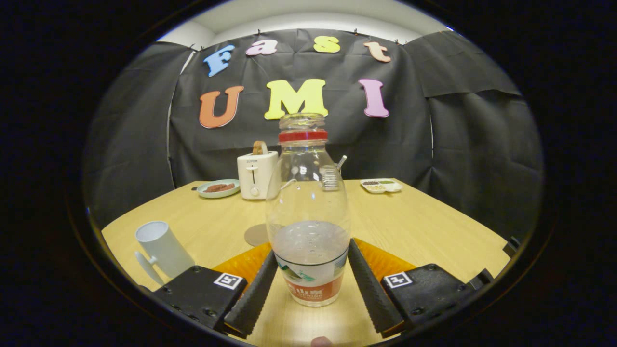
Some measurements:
So is the metal utensil at pixel (342, 161) further from the camera than 79 cm, would you say? Yes or no? No.
So is the wooden table at pixel (424, 226) further from the camera than 61 cm, would you say? Yes or no? No.
So is the small white dish at pixel (381, 185) further from the camera than 100 cm, would you say? Yes or no? No.
So is the round brown coaster at pixel (255, 234) further from the camera than 70 cm, would you say? Yes or no? No.
So is the white toaster at pixel (255, 176) further from the camera than 80 cm, would you say? Yes or no? No.
